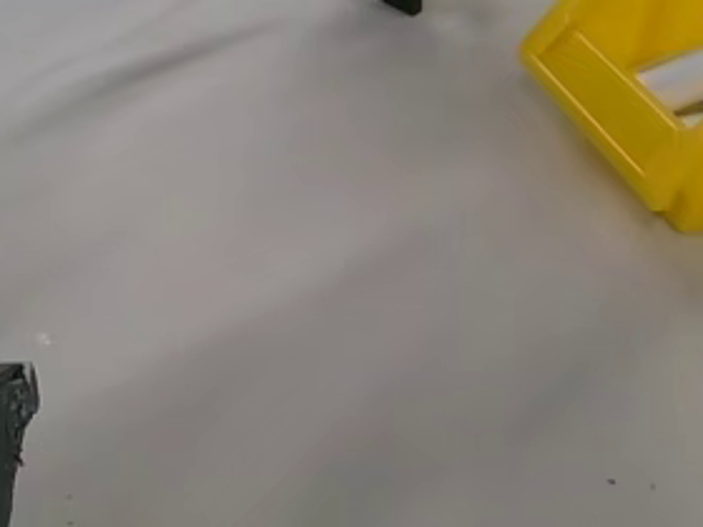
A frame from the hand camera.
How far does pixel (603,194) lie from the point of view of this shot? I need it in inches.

16 in

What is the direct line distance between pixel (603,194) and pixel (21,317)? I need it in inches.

9 in

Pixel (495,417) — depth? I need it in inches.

12 in

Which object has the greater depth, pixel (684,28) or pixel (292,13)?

Pixel (292,13)

